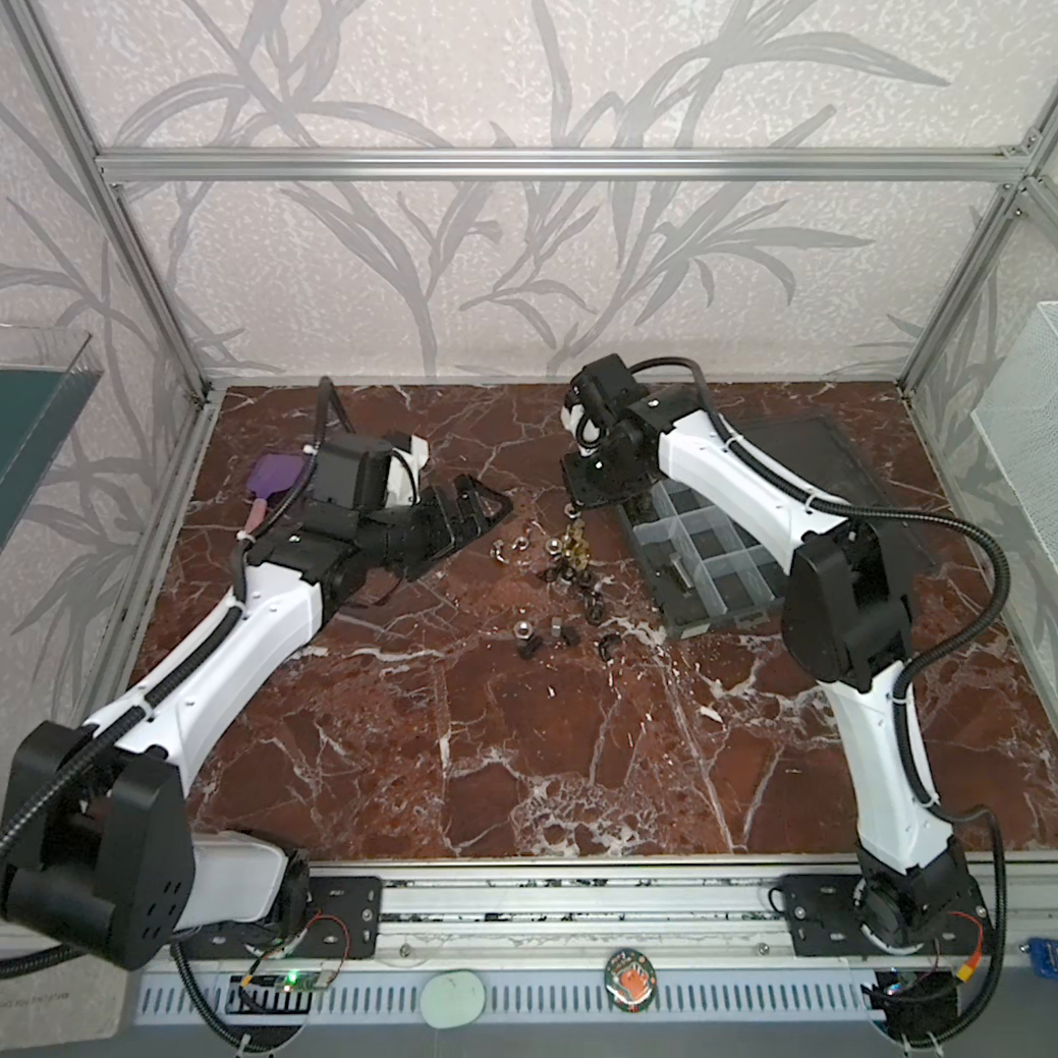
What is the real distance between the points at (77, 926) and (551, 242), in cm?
92.3
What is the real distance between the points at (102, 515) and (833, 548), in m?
0.93
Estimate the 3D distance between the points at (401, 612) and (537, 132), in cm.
64.2
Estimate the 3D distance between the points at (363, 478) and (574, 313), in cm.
62.5
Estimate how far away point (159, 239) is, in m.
1.07
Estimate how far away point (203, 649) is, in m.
0.50
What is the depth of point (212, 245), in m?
1.08
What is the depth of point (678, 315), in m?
1.20
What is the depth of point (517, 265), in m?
1.12
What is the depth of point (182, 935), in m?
0.74
